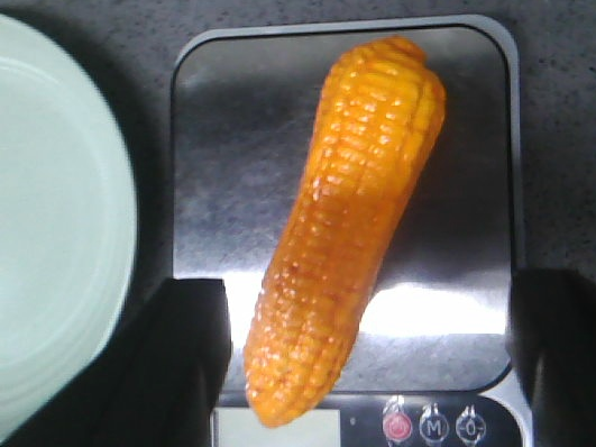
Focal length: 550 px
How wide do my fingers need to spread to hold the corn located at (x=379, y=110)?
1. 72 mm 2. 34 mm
2
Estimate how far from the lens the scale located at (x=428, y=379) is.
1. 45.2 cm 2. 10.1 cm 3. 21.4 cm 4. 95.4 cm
3
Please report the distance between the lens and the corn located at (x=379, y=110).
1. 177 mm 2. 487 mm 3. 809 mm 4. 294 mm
1
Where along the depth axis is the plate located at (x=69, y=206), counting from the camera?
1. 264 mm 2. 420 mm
1
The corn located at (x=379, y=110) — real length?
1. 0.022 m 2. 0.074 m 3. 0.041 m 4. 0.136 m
4
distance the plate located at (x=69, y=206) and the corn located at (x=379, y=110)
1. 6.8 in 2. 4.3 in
1
